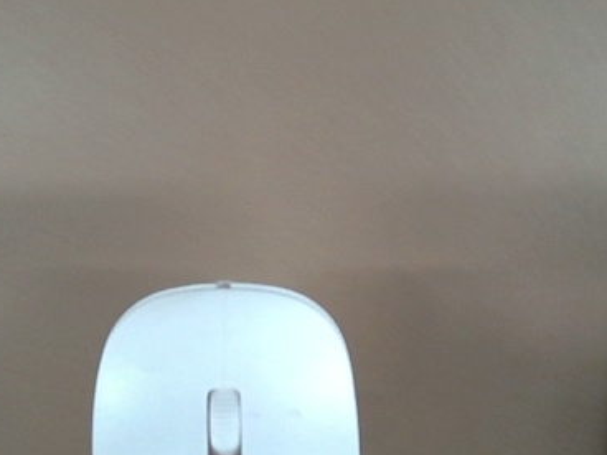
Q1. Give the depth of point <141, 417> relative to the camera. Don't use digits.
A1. One hundred twenty-seven millimetres

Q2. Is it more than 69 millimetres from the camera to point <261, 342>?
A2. Yep

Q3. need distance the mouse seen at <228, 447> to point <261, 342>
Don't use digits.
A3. Twenty-three millimetres

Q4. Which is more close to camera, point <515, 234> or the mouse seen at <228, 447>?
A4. The mouse seen at <228, 447>

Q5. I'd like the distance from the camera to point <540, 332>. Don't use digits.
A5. Two hundred nineteen millimetres

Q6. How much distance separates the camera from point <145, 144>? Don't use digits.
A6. Two hundred fifteen millimetres

